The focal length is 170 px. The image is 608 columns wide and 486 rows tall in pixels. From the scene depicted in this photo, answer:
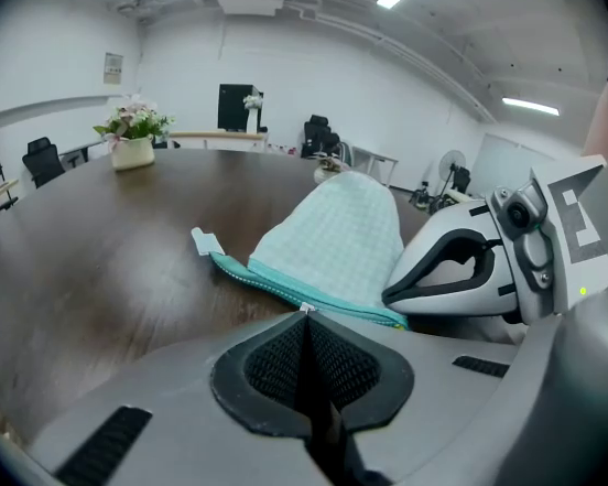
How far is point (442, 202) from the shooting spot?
2.577m

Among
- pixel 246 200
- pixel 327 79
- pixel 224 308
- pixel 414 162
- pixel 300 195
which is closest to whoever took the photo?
pixel 224 308

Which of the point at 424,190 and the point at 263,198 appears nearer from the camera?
the point at 263,198

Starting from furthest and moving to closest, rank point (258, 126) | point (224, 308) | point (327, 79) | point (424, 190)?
point (424, 190), point (327, 79), point (258, 126), point (224, 308)

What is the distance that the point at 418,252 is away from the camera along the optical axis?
0.417 feet

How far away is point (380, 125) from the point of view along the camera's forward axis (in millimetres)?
2787

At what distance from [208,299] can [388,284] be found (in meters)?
0.156

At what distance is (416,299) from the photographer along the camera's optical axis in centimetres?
11.5

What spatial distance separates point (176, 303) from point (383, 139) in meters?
4.081

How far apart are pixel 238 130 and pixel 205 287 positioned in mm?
1923

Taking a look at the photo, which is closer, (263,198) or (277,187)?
(263,198)

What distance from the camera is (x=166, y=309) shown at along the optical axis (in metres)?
0.109

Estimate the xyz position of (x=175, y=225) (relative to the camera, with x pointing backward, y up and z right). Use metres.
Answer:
(-0.187, 0.021, -0.170)

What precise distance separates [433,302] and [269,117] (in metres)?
3.520

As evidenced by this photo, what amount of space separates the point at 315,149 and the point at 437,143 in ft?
10.565

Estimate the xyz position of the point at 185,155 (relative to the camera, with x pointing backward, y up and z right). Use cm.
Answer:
(-44.6, 28.9, -40.2)

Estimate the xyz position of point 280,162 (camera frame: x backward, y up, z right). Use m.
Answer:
(-0.522, 0.273, -0.080)

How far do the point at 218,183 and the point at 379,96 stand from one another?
12.621 ft

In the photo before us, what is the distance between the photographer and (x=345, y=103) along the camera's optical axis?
8.213ft

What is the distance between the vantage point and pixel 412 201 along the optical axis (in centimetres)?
306.9

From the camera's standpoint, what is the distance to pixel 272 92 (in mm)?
2292

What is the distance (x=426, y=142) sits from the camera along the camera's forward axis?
9.874 ft

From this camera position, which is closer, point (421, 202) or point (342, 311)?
point (342, 311)
